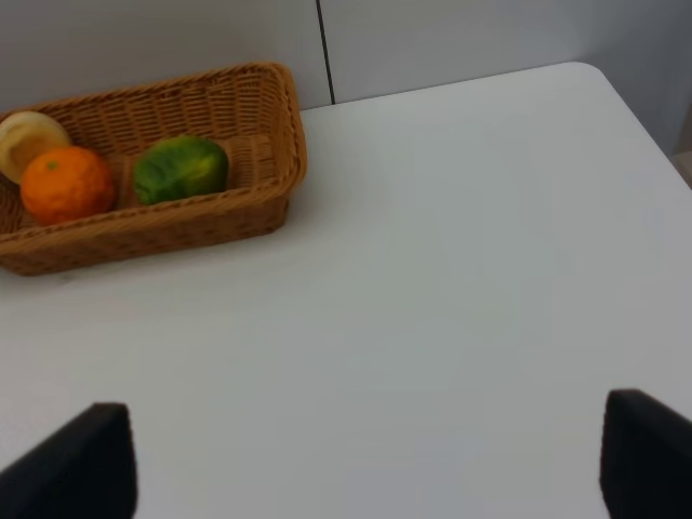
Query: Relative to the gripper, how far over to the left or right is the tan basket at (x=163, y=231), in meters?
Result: 0.147 left
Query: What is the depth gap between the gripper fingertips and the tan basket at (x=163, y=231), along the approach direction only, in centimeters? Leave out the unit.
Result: 39.3
